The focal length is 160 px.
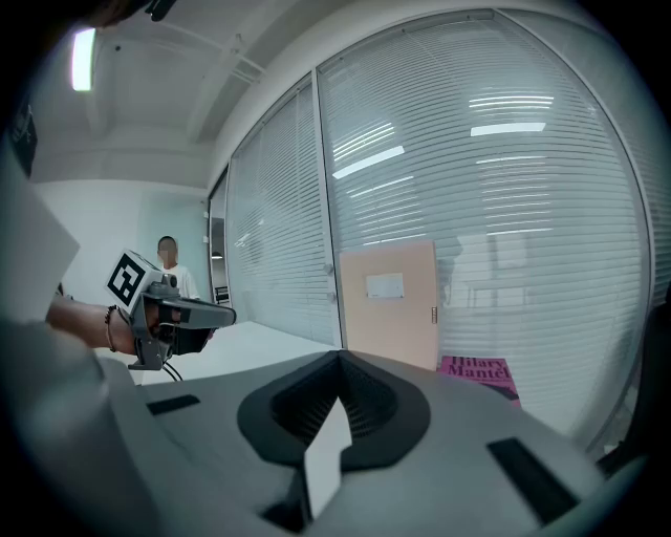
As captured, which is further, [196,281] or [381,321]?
[196,281]

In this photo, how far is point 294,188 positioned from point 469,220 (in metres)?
0.681

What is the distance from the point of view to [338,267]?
53.2 centimetres

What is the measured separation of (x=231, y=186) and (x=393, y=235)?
1.475m

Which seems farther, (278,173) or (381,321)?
(278,173)

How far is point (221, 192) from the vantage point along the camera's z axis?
160.3 centimetres

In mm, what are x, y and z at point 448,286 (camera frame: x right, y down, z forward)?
(282, 46, 353)

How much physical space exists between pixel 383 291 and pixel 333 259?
8.83 inches

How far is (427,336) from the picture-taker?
30.4 centimetres

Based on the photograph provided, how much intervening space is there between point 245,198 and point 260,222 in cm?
33.1

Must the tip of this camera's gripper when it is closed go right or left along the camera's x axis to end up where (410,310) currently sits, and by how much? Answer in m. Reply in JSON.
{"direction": "right", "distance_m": 0.168}

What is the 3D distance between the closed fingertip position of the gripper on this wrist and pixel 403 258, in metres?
0.282

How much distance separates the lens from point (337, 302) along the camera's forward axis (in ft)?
1.719

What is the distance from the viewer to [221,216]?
1820 millimetres

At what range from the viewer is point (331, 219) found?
0.539 m

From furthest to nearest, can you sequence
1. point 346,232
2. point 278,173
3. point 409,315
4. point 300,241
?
point 278,173, point 300,241, point 346,232, point 409,315

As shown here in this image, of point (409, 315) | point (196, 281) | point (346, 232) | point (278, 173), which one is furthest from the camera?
point (196, 281)

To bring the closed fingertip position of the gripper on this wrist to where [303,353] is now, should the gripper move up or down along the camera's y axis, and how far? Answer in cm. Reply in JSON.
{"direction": "down", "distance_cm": 24.9}

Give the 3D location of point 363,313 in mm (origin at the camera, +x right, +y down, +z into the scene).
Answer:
(67, 113, 392)

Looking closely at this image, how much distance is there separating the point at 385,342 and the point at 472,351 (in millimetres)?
238

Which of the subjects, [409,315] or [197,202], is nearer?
[409,315]

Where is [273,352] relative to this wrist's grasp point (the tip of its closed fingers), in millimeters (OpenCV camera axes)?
(-231, 260, 419)

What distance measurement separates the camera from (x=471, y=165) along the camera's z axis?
289 mm

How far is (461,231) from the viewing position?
32.6cm

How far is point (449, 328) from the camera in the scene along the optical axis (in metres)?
0.347

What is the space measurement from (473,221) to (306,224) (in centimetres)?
55.8

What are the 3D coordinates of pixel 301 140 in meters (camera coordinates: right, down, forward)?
(-0.174, -0.632, 0.641)
